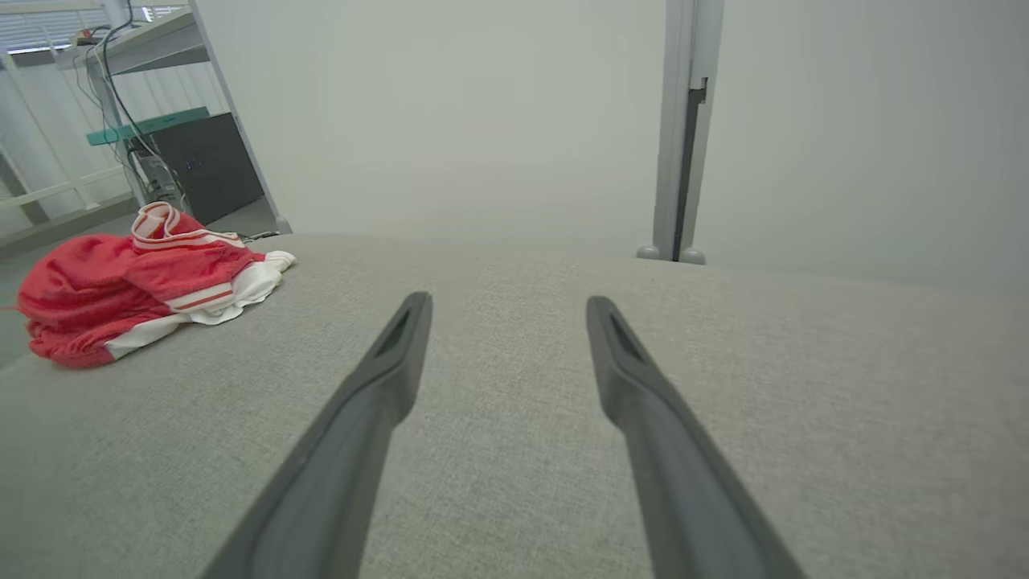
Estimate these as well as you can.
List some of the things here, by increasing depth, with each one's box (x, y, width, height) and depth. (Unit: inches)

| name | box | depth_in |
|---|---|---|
| grey desk | [0, 235, 1029, 344] | 7.8 |
| red and white jacket | [18, 203, 277, 165] | 13.4 |
| white partition panel | [693, 0, 336, 291] | 18.8 |
| white partition panel | [194, 0, 471, 256] | 25.8 |
| grey desk | [56, 9, 153, 197] | 42.9 |
| teal box | [86, 107, 124, 39] | 62.7 |
| black computer tower | [151, 113, 113, 112] | 72.3 |

